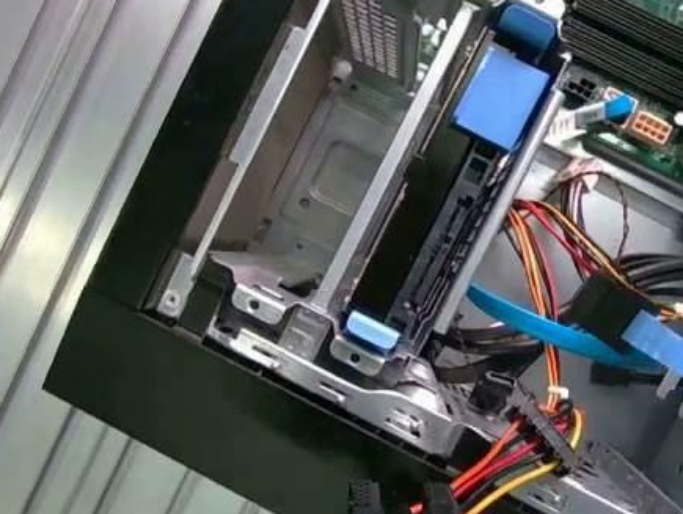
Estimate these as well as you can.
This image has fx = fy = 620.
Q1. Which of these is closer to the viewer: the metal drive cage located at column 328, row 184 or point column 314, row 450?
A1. point column 314, row 450

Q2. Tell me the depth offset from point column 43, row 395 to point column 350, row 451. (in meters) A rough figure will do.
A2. -0.20

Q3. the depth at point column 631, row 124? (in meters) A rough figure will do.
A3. 0.31

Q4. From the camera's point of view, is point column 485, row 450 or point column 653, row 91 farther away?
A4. point column 653, row 91

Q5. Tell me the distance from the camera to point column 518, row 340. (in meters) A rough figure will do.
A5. 0.27

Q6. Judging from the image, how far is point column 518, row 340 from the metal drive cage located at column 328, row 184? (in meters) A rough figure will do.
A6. 0.14

